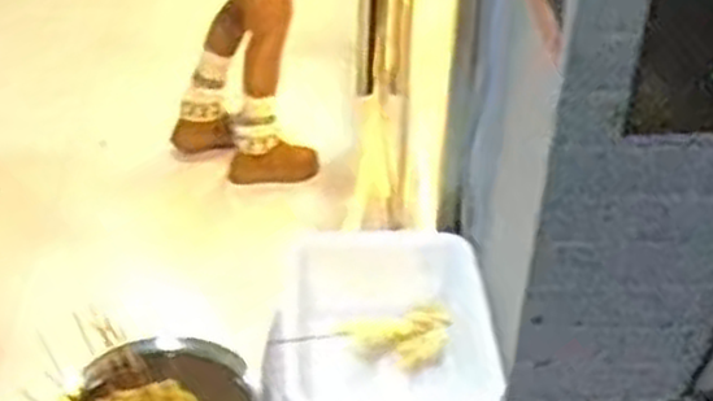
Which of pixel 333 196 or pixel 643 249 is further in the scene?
pixel 333 196

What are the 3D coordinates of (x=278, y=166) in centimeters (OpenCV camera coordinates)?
(-22.0, -9.4, 282.9)

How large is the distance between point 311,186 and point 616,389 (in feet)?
5.792

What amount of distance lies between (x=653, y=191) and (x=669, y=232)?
5.4 cm

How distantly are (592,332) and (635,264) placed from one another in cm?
10.4

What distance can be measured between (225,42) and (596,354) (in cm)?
170.2

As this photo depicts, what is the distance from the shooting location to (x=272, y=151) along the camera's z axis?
9.169 feet

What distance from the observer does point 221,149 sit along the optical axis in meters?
2.761

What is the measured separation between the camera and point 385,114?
2.801m

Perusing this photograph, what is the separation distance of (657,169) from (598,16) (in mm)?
191

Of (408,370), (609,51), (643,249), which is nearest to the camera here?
(609,51)

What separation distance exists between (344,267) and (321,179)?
4.780 feet

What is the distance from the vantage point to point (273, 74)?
8.753ft

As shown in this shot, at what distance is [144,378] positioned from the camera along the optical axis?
146.1cm

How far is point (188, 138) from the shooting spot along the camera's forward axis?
2.745 m

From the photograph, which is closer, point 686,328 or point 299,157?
point 686,328

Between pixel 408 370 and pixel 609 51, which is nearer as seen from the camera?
pixel 609 51

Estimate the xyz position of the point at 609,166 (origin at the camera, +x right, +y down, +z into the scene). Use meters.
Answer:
(0.278, -0.036, 1.128)

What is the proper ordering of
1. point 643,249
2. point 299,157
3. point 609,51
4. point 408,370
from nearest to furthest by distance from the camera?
point 609,51, point 643,249, point 408,370, point 299,157

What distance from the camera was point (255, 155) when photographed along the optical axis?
9.116ft

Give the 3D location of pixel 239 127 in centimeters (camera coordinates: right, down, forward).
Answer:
(-32.1, -19.7, 275.5)

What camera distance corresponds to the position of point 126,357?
1.455 metres

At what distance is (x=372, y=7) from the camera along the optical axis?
2803 millimetres
